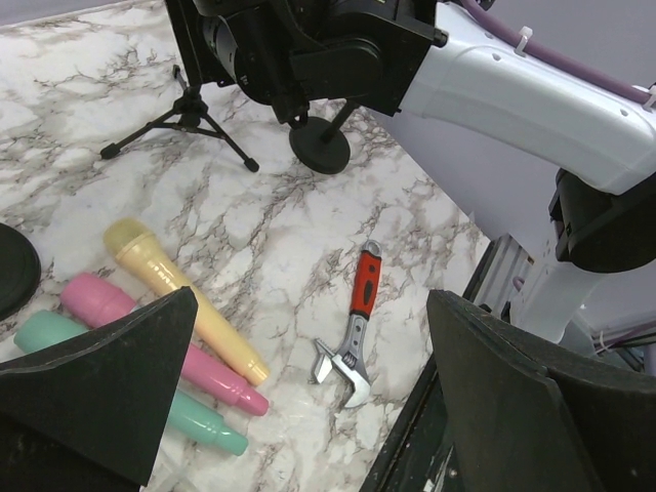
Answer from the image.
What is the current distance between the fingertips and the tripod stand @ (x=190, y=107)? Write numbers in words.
Four hundred forty-one millimetres
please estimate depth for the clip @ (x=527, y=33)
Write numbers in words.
Two hundred fifty-three millimetres
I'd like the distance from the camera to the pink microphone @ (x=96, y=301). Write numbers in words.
Three hundred seventy-nine millimetres
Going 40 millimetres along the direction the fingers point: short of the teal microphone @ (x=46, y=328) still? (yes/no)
Yes
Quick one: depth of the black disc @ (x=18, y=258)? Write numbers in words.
Three hundred eighty-seven millimetres
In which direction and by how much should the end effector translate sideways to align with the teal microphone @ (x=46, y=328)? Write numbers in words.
Left by two hundred forty-six millimetres
